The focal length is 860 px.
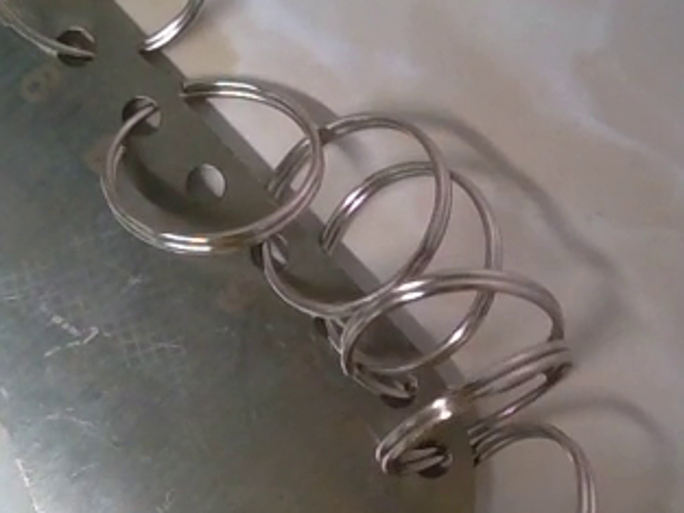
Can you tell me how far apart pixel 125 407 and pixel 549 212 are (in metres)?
0.051

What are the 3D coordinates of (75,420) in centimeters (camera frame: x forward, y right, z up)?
(9.5, -2.8, -1.8)

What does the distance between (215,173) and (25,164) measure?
2.0 cm

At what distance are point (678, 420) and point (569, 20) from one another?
0.158ft

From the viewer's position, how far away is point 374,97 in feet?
0.324

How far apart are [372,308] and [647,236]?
33 mm

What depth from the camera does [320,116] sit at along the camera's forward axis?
0.099 metres

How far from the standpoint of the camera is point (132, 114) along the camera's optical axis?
9.9cm

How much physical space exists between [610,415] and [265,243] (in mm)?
43

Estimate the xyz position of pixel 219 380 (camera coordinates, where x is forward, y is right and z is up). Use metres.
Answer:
(0.095, -0.013, -0.014)

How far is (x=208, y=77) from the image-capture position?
0.099 meters

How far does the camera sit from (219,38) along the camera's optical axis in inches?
3.93

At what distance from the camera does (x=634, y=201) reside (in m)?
0.097

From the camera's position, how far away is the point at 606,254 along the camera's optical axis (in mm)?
96

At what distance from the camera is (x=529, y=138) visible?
98mm

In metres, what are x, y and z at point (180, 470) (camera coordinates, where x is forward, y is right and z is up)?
(0.094, -0.017, -0.023)

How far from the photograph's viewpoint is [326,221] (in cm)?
9.7
